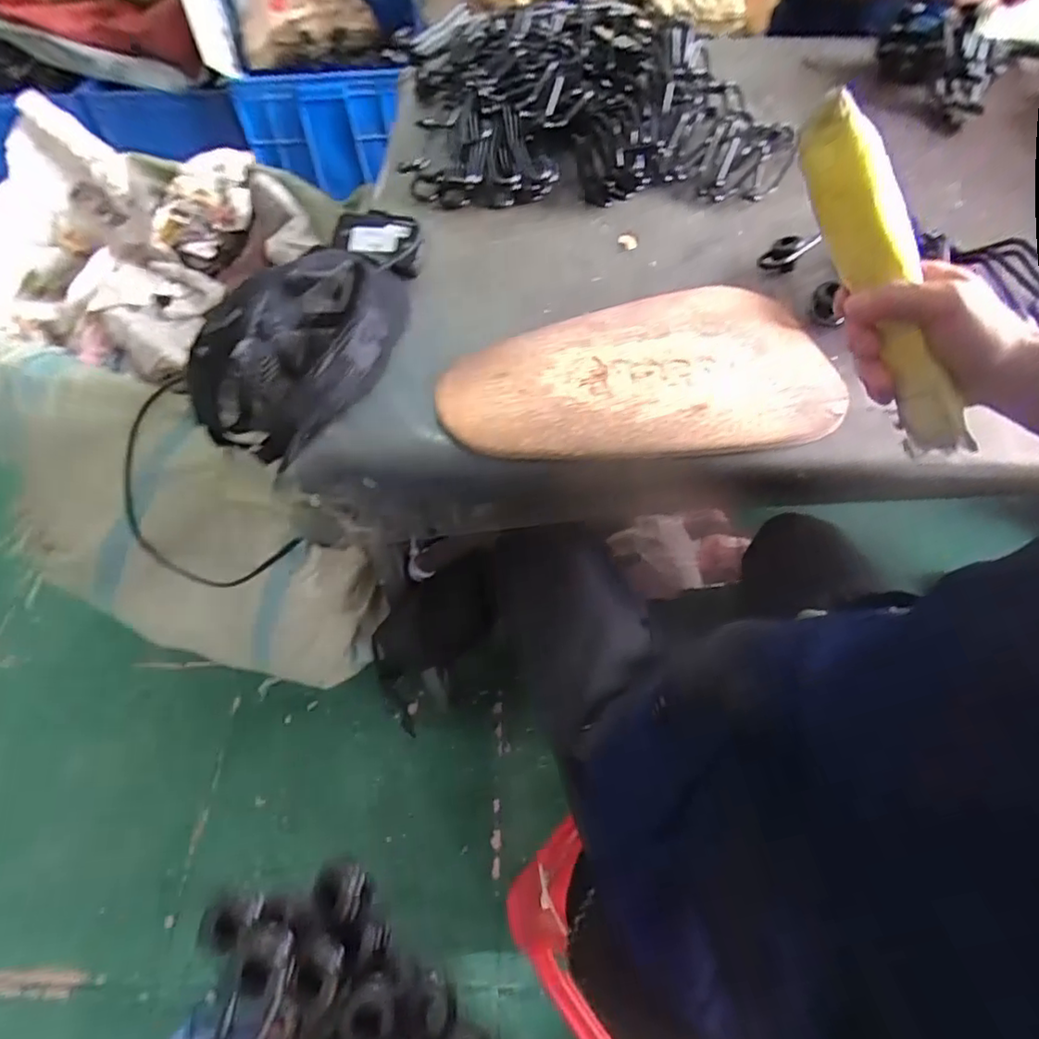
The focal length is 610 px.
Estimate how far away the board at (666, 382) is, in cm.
55.3
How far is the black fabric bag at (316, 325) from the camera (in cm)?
56.5
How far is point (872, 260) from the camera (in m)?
0.401
